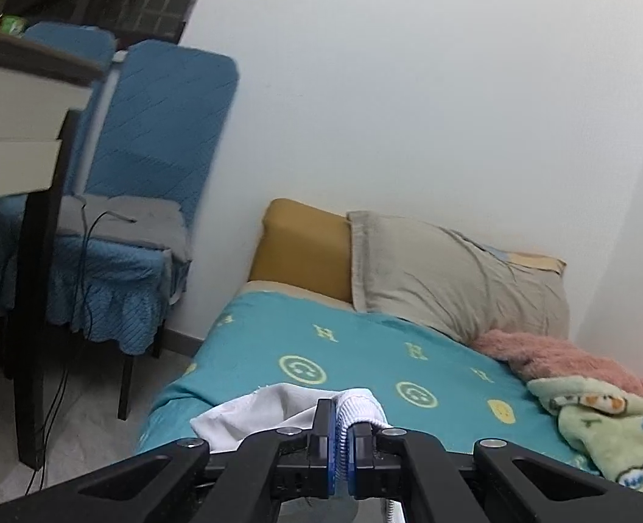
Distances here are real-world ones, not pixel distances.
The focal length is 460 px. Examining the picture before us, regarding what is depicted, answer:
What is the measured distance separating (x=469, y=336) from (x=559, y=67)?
2.993 ft

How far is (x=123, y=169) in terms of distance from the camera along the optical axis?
1206 mm

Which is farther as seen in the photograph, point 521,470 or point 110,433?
point 110,433

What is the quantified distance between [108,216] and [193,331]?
0.502m

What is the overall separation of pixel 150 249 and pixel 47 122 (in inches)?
17.72

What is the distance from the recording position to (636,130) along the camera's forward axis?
125.1cm

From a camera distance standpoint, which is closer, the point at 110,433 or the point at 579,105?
the point at 110,433

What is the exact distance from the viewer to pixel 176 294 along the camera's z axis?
105.3cm

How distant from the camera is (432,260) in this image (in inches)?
44.08

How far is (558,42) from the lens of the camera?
119.8cm

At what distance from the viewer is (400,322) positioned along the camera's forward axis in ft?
3.280

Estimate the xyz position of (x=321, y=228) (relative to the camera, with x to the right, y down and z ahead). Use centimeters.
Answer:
(0.1, -8.5, 118.9)

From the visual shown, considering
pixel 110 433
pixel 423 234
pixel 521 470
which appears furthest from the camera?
pixel 423 234

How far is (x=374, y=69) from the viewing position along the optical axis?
48.13 inches

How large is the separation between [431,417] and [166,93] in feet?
3.564

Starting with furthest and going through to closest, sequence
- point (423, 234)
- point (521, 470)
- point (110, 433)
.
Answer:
point (423, 234), point (110, 433), point (521, 470)

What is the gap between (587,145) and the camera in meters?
1.265

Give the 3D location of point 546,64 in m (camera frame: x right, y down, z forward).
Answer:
(0.696, -0.637, 1.214)

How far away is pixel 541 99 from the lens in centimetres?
123.7

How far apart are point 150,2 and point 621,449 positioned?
1728mm

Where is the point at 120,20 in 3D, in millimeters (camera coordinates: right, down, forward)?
(-678, -821, 1267)

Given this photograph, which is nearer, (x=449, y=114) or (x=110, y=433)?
(x=110, y=433)

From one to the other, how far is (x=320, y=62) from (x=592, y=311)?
1201mm
